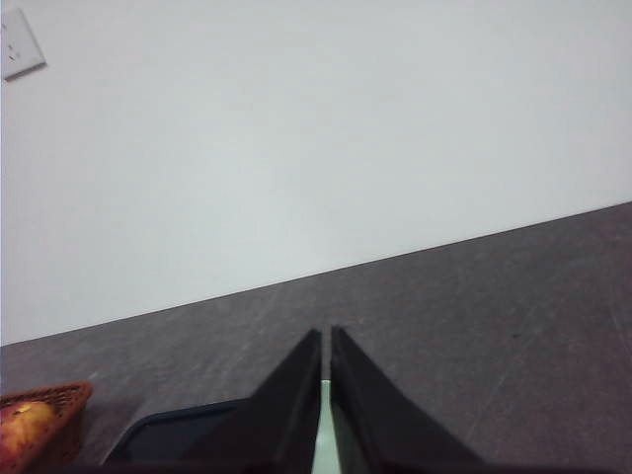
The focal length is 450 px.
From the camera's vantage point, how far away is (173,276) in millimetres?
827

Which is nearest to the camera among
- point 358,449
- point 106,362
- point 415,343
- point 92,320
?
point 358,449

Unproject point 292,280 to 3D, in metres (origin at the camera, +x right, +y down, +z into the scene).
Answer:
(-0.056, 0.081, 0.794)

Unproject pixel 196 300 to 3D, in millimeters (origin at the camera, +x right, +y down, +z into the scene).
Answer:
(-241, 122, 837)

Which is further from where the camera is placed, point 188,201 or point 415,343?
point 188,201

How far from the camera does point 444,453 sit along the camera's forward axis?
2.71 inches

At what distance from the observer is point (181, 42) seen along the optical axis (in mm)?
684

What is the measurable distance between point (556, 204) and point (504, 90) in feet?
0.64

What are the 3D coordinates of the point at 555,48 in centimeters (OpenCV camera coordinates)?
(32.0, -25.9, 62.2)

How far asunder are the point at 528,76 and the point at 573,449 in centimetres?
50.6

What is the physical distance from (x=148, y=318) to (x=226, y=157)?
0.34m

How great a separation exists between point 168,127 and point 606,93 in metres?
0.66

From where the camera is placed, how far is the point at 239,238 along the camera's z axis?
0.78 m

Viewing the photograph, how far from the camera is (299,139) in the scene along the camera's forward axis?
711 millimetres

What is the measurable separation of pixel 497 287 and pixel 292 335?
274mm

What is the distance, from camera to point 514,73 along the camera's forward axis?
0.64 meters

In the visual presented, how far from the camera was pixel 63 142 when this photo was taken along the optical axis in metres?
0.76

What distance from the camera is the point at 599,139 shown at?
2.147ft

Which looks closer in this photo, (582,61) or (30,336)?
(582,61)

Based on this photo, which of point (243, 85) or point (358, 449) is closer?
point (358, 449)

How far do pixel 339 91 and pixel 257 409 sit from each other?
25.52 inches

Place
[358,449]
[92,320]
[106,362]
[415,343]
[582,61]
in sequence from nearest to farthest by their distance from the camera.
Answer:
[358,449]
[415,343]
[582,61]
[106,362]
[92,320]

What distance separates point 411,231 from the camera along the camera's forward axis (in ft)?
2.42
